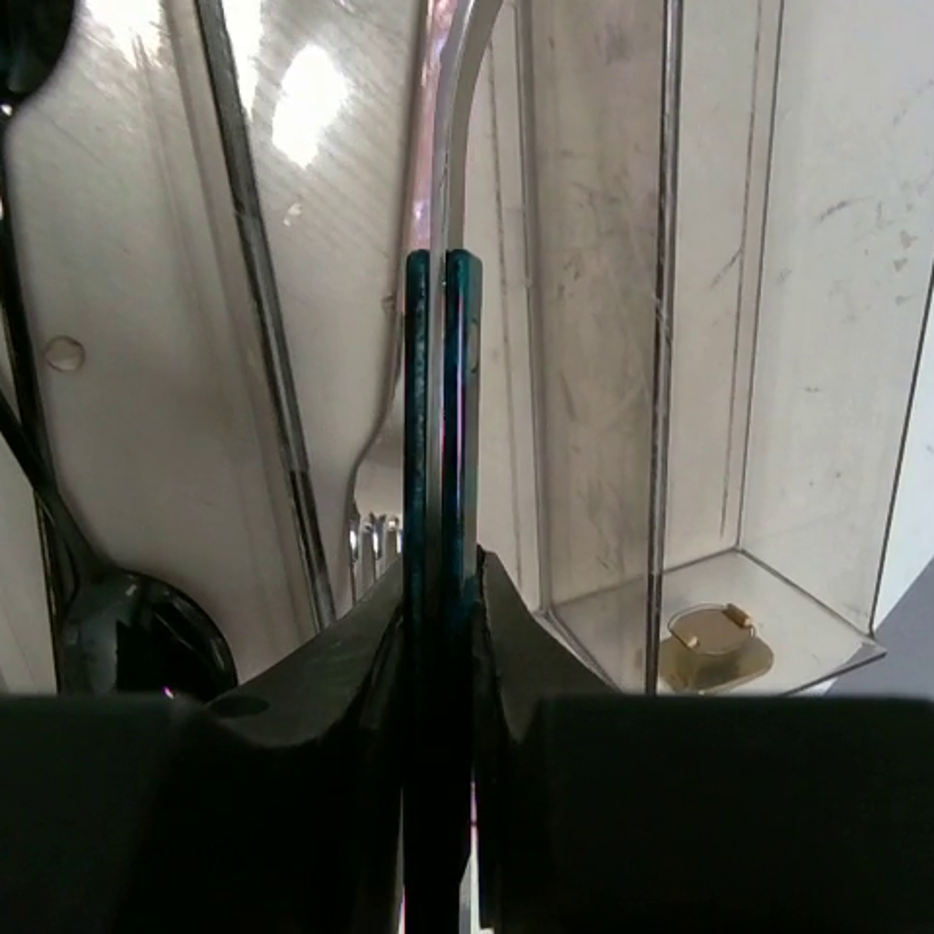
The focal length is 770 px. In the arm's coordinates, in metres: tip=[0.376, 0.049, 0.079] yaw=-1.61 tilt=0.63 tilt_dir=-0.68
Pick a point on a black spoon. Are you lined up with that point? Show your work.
Black spoon: pixel (137, 633)
Spot straight below the gripper: (361, 452)
Error right in the picture: about -0.062 m
Error up in the picture: about -0.034 m
Picture right, in the arm's axes = (cos(yaw), sin(yaw)) = (cos(-1.61), sin(-1.61)) = (-0.039, -0.999)
Picture up, in the arm's axes = (-sin(yaw), cos(yaw)) = (0.999, -0.039)
Move = error right * picture right + error up * picture up = -0.062 * (-0.039, -0.999) + (-0.034) * (0.999, -0.039) = (-0.032, 0.063) m
Goal = tip + move = (0.376, 0.049) + (-0.032, 0.063) = (0.344, 0.112) m
Distance to move = sqrt((-0.032)^2 + 0.063^2) = 0.071 m
Lined up (within 0.02 m)? 0.071 >= 0.02, so no
